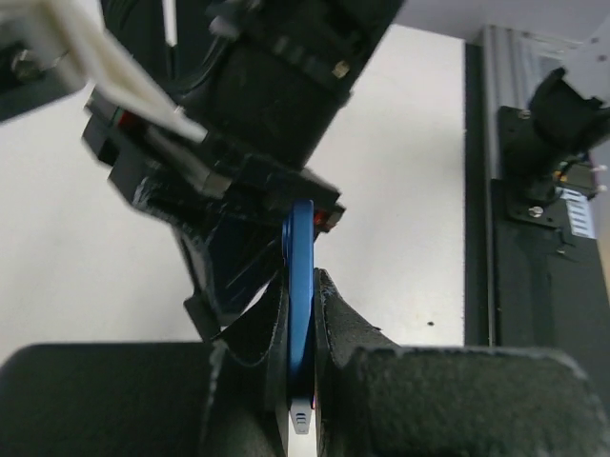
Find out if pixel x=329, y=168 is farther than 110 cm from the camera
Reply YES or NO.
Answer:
NO.
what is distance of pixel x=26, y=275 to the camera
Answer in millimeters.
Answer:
It's about 371 mm away.
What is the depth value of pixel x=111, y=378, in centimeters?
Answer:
About 3.2 cm from the camera.
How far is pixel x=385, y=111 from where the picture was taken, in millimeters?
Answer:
The depth is 533 mm.
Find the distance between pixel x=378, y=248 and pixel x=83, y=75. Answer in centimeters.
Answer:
Best guess: 36.7 cm.
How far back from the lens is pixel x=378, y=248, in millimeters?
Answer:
Its depth is about 431 mm.
